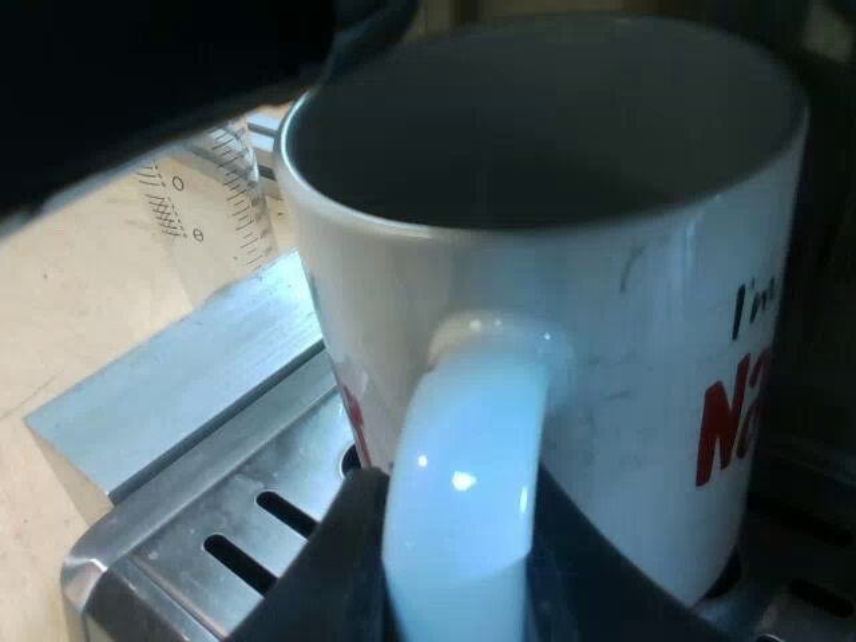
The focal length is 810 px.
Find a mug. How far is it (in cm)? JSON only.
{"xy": [603, 308], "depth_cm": 10.5}
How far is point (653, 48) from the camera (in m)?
0.148
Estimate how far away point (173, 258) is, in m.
0.332
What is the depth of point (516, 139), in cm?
16.8
